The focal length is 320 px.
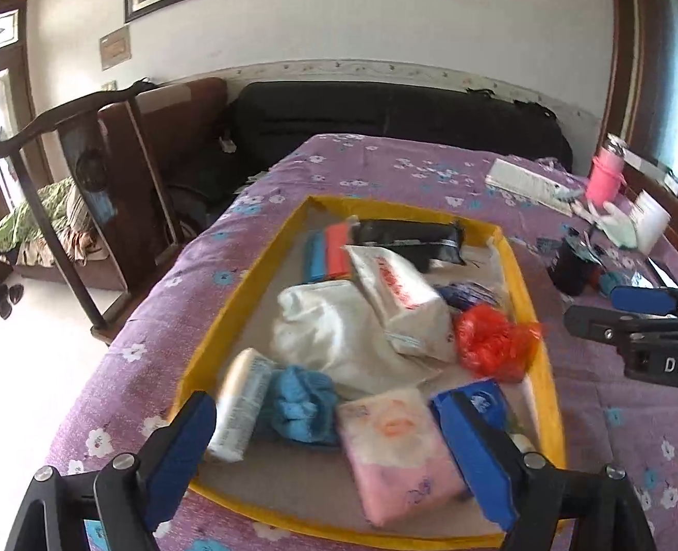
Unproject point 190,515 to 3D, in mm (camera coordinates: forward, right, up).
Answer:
(123, -82, -130)

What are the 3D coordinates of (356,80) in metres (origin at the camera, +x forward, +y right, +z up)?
(1.517, 0.103, 1.082)

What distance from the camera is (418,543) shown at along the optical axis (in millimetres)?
108

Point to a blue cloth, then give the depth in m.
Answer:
[300,409], 0.152 m

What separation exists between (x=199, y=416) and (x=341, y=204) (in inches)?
11.81

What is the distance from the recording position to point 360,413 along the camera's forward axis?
166 mm

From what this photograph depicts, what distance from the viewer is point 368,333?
0.21 m

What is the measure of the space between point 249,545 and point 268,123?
1.69 m

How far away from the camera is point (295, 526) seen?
0.354 ft

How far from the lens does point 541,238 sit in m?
0.38

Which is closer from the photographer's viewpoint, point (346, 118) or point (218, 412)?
point (218, 412)

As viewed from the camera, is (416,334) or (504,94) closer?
(416,334)

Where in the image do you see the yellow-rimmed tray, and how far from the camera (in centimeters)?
(213, 335), 19.0 centimeters

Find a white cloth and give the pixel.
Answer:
[331, 333]

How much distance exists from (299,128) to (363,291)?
1.47 m

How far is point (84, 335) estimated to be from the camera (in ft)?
3.63

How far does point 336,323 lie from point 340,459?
0.09m

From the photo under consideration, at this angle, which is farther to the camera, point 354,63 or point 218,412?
point 354,63

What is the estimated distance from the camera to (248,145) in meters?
1.53

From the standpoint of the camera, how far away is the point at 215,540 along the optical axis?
11.4 cm
